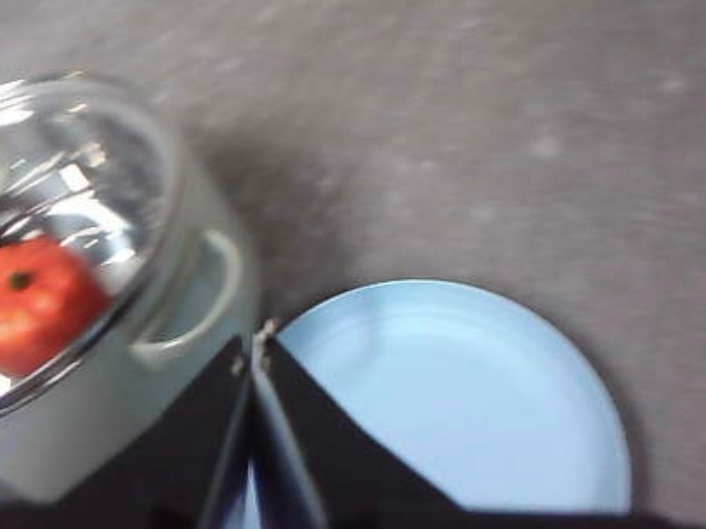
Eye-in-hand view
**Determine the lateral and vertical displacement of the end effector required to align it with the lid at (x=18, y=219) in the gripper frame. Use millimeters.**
157 mm to the left; 128 mm down

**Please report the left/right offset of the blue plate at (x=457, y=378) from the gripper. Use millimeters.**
112 mm to the right

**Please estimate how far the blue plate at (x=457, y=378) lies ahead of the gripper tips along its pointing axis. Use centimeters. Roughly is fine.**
Around 25 cm

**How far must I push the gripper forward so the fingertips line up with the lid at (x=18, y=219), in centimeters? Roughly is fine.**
Around 37 cm

